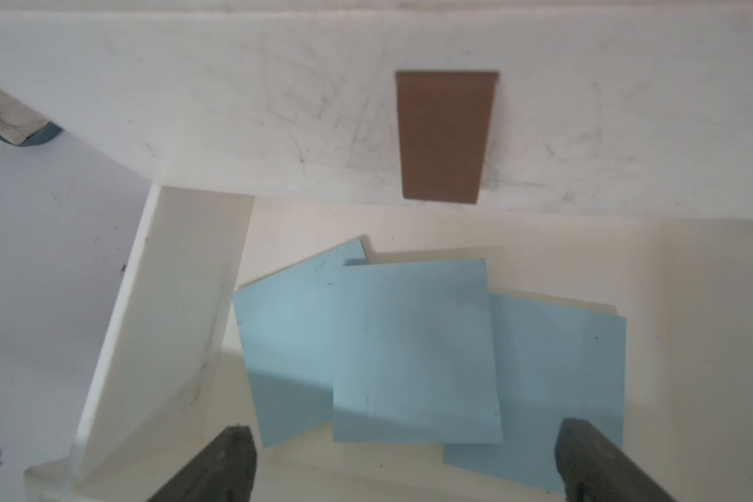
The blue sticky note at (414, 333) is approximately 76 millimetres in width.
The real-world distance between the blue sticky note at (414, 333) and the paper at (283, 309) is approximately 75 millimetres.
